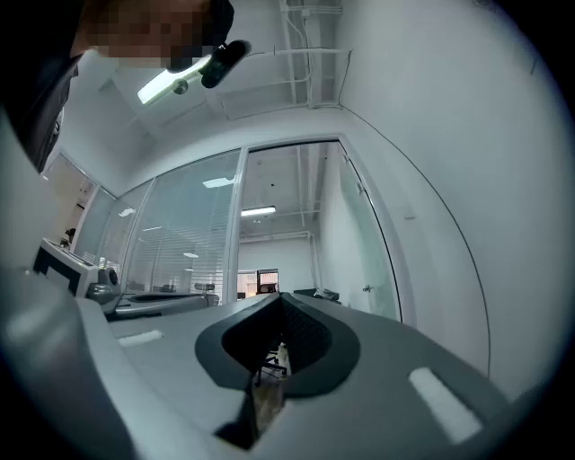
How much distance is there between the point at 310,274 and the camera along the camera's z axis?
457.1 centimetres

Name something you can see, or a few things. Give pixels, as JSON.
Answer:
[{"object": "handle", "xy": [365, 289]}]

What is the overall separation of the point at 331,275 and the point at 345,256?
1.424 m

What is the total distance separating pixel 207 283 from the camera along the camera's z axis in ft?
2.408

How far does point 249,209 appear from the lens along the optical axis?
3.463 meters

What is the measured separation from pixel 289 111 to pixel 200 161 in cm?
133.0

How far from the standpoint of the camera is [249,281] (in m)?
4.822

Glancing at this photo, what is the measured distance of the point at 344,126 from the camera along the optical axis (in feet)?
4.164

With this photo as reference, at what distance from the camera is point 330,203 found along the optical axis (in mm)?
3148

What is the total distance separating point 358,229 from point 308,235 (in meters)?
3.433

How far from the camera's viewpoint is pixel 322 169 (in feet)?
10.356

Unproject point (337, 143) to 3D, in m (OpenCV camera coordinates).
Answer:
(0.563, -0.919, 1.269)

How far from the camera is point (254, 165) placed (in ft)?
10.038

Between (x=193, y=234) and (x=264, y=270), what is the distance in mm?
4204

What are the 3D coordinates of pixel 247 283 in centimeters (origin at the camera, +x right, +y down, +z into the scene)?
(-141.2, 207.2, 479.9)

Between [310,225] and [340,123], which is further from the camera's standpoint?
[310,225]

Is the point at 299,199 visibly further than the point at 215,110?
Yes

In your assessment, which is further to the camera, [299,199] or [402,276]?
[299,199]
